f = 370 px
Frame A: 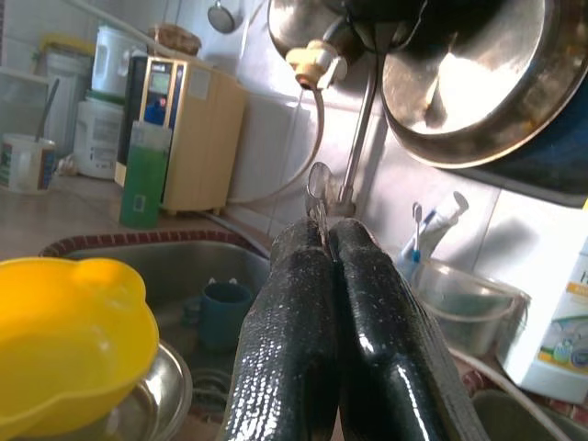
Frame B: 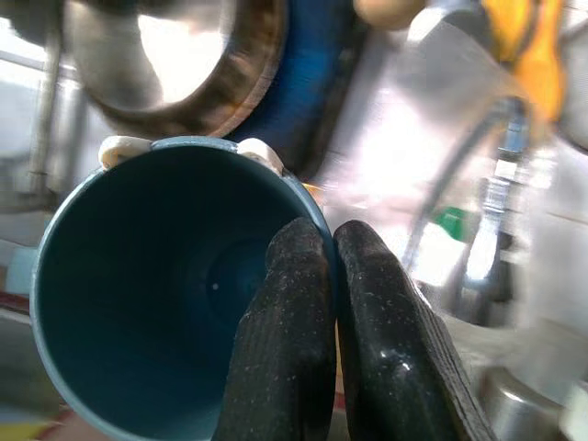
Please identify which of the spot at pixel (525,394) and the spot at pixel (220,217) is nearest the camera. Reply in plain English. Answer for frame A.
Between the spot at pixel (220,217) and the spot at pixel (525,394), the nearer to the camera turns out to be the spot at pixel (525,394).
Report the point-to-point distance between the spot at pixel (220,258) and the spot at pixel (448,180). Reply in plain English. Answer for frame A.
Measured in 3D, the distance from the spot at pixel (220,258) to the spot at pixel (448,180) is 16 in.
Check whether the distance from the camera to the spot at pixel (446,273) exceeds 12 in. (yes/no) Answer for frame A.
Yes
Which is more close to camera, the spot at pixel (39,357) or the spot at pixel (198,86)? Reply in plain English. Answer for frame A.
Of the two, the spot at pixel (39,357) and the spot at pixel (198,86), the one nearest the camera is the spot at pixel (39,357).
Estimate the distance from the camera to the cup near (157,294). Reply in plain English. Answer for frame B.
Relative to the camera, the cup near (157,294) sits at a depth of 6 in.
